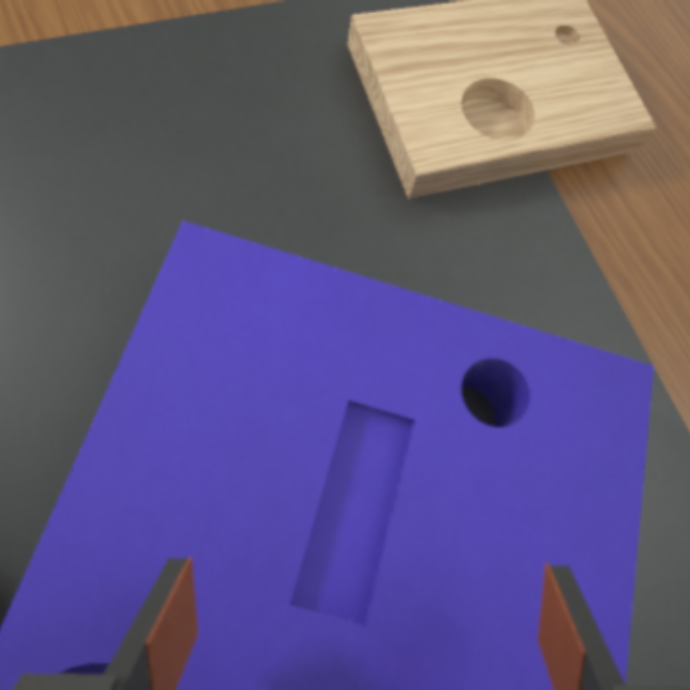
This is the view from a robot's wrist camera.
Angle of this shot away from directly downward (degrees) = 21°
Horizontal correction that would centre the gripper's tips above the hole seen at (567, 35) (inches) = 9 inches
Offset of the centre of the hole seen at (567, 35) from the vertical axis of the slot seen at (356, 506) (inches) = 8 inches
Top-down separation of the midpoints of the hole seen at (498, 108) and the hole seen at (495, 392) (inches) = 4 inches
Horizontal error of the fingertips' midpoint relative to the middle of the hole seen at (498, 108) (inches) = 7 inches
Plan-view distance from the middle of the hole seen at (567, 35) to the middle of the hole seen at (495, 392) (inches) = 6 inches
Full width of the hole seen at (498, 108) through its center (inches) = 1 inch
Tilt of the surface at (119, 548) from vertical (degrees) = 90°
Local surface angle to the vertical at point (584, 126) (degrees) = 90°
